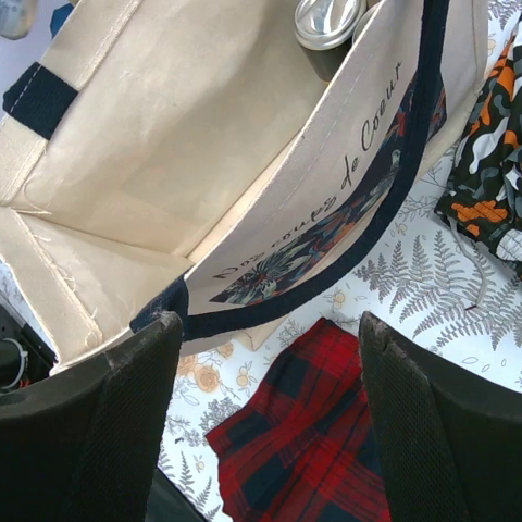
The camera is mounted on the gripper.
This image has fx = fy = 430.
Measured along the approach axis, the fingertips are short of the canvas bag at x=174, y=141 by 21.5 cm.
The left/right gap between the gripper fingers and the canvas bag at x=174, y=141 measures 7.8 cm left.
The gap between the jaw tips and the can at x=323, y=22 is about 25.6 cm.
